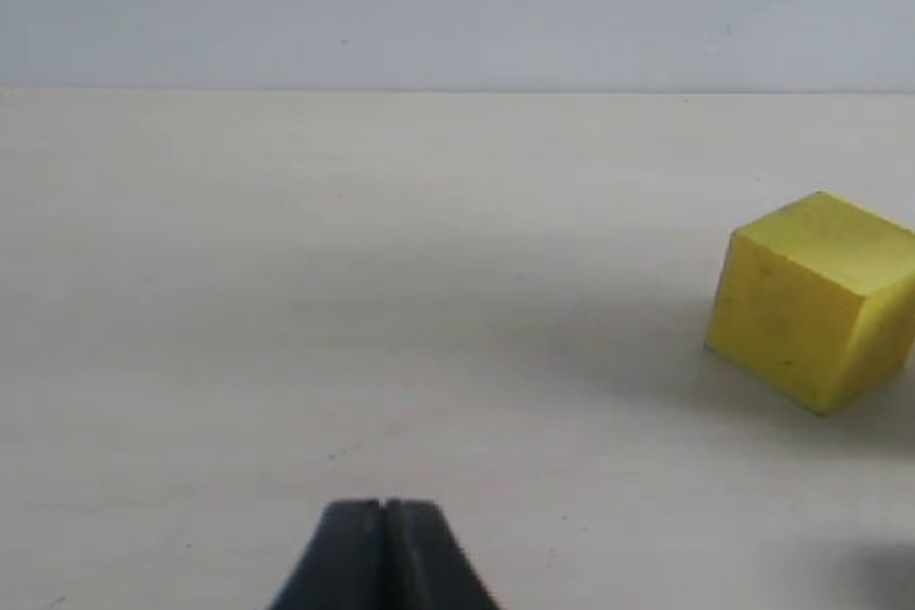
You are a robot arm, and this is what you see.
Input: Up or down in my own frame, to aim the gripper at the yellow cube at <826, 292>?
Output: down
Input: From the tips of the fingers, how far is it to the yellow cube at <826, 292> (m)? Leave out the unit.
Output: 0.308
